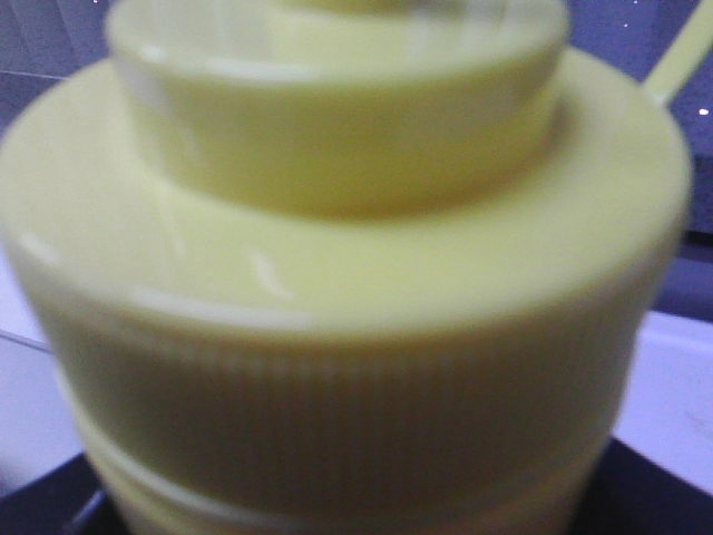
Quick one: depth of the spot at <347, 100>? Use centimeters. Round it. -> about 6 cm
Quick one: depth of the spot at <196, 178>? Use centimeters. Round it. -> about 6 cm
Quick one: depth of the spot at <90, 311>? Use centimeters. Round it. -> about 5 cm
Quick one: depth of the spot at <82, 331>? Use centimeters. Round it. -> about 5 cm
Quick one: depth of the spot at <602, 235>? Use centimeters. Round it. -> about 10 cm
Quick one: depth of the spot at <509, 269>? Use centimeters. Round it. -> about 6 cm
